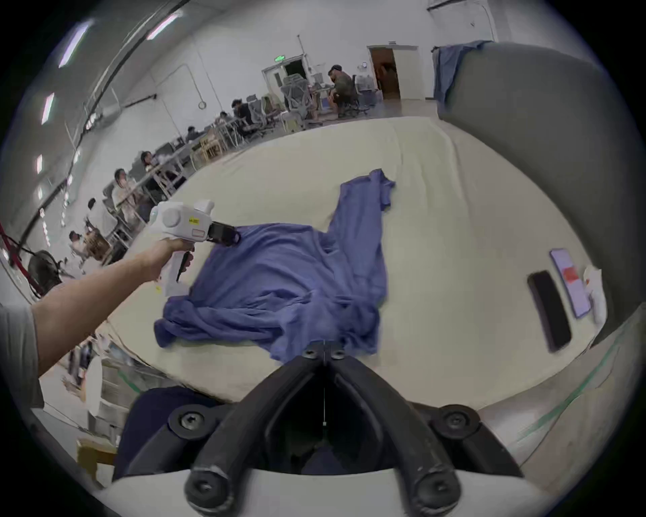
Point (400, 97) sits 475.2 cm from the camera.
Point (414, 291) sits 28.0 cm from the camera.
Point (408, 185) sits 45.7 cm from the camera.
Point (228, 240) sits 40.6 cm from the camera.
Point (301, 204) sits 50.3 cm from the camera.
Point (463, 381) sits 17.6 cm from the camera.
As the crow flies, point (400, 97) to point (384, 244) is 759.3 cm.
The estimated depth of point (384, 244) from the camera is 35.4 cm.
